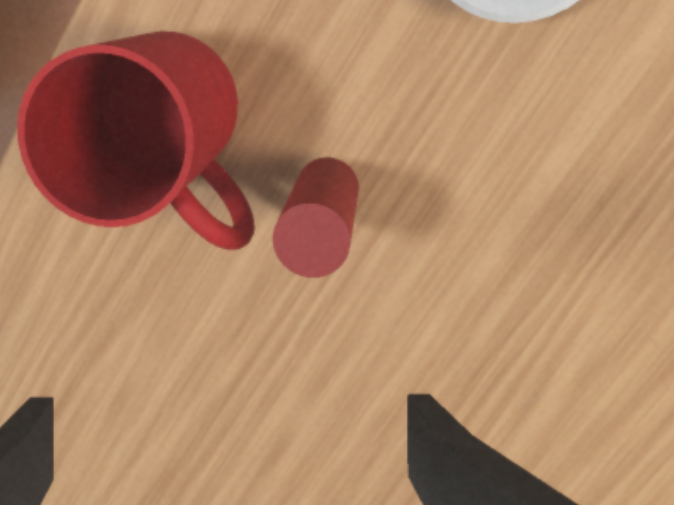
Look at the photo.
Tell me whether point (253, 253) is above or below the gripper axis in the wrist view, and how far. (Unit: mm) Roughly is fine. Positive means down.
-4
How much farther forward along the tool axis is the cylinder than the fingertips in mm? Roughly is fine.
135
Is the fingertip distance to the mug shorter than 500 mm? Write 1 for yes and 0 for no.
1
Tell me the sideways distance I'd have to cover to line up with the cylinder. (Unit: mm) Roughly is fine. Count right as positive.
34
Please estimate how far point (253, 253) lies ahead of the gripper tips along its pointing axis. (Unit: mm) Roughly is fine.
231
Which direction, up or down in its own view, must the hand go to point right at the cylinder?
up
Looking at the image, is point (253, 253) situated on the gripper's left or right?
right
